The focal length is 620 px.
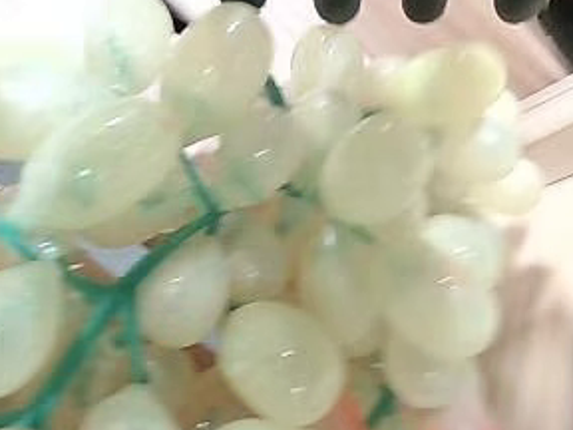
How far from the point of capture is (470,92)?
164mm

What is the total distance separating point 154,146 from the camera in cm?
11.9

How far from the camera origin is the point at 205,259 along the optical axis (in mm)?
130

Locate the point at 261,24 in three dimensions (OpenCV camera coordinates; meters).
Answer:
(-0.005, -0.040, 0.130)

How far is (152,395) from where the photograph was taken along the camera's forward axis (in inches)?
4.80

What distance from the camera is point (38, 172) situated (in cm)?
11.5

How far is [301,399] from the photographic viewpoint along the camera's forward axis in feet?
0.407

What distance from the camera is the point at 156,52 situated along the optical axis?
141mm

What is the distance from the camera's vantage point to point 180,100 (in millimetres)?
123

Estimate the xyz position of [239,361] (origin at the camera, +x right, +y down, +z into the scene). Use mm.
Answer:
(-8, 27, 123)

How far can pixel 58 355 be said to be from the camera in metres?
0.121

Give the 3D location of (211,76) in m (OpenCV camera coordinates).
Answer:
(-0.014, -0.027, 0.123)
